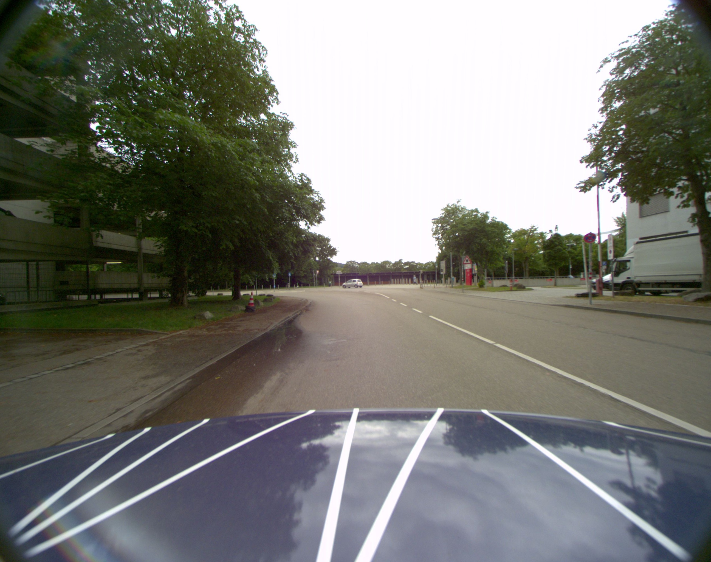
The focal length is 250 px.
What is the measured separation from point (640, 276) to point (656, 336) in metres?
14.2

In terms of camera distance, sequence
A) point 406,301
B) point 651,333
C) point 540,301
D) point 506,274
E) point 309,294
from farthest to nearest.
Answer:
point 506,274, point 309,294, point 406,301, point 540,301, point 651,333

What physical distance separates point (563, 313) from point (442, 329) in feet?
18.9

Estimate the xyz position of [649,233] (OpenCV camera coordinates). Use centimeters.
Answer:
(2744, -474, 2342)

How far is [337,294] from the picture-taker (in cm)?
2825

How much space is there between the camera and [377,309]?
1406cm

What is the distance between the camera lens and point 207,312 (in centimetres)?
1192

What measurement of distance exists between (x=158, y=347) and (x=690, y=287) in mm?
24956

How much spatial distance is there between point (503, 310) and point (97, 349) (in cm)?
1393

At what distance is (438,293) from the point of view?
23.8 meters

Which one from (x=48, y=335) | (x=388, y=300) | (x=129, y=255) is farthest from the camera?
(x=129, y=255)

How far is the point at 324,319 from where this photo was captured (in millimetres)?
11338

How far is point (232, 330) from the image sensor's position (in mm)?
8782

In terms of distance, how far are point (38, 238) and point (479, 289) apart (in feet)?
91.5

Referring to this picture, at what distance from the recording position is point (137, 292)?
22.6 meters

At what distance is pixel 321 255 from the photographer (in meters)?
60.9

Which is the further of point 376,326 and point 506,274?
point 506,274

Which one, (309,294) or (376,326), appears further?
(309,294)

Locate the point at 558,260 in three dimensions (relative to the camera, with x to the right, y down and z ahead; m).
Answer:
(23.54, -2.75, 29.17)

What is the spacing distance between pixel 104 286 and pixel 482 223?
3060 centimetres

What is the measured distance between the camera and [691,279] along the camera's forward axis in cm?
1326

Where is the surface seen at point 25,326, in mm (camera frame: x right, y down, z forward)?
(-10269, 1313, 7734)

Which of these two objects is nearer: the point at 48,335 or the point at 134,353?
the point at 134,353
